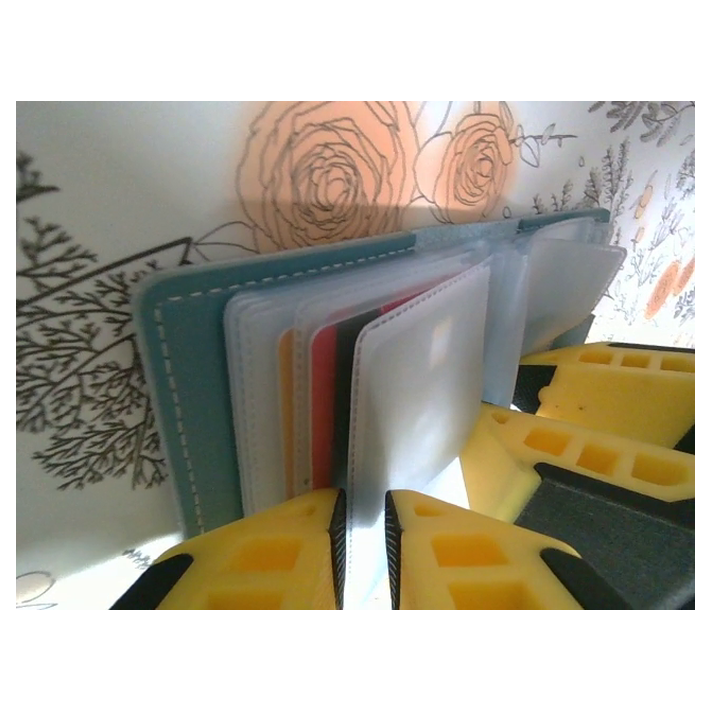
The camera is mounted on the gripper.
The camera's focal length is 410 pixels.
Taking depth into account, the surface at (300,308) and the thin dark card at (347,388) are 21mm apart.
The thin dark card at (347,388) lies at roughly 84mm from the camera.
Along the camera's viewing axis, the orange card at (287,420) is 80mm out.
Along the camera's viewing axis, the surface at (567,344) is 158mm out.
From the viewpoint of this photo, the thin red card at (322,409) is 81mm away.
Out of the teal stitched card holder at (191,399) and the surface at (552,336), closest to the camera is the teal stitched card holder at (191,399).
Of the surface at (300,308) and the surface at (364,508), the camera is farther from the surface at (364,508).
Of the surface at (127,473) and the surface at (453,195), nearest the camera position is the surface at (127,473).
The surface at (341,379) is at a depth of 81mm.
